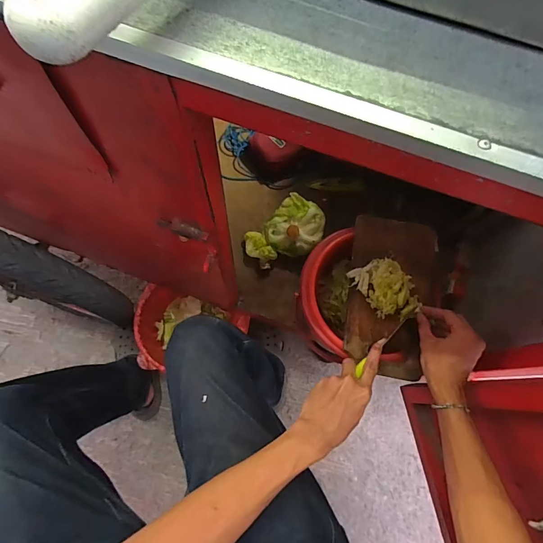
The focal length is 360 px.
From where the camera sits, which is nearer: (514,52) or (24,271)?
(514,52)

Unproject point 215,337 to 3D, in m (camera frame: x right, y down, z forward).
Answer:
(-0.089, 0.104, 0.570)

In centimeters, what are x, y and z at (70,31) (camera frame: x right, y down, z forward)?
(-8.8, -10.5, 15.6)

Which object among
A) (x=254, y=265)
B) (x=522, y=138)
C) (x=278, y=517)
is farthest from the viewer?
(x=254, y=265)

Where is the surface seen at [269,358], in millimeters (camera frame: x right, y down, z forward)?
(-4, 214, 881)

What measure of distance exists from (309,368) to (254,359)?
33.8 cm

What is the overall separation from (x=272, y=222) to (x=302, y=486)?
54.4 centimetres

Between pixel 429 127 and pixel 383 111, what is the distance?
0.089 feet

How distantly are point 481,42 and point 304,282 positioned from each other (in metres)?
0.458

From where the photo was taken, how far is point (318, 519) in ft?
1.484

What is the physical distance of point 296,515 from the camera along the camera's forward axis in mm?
437

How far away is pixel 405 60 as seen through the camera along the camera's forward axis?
21.5cm

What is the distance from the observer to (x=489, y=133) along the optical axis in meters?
0.203

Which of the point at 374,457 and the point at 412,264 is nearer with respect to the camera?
the point at 412,264

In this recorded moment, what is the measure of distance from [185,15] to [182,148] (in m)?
0.092

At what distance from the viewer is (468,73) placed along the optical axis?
0.214m

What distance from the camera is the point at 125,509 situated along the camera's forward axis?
0.520 metres

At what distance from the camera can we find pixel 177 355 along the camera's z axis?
0.542 m

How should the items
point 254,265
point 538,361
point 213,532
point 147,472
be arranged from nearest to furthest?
point 213,532 → point 538,361 → point 254,265 → point 147,472

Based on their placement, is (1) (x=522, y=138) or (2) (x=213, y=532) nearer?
(1) (x=522, y=138)

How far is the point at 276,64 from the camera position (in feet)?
0.688

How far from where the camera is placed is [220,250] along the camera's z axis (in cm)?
49.7

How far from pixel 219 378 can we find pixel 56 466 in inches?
9.75
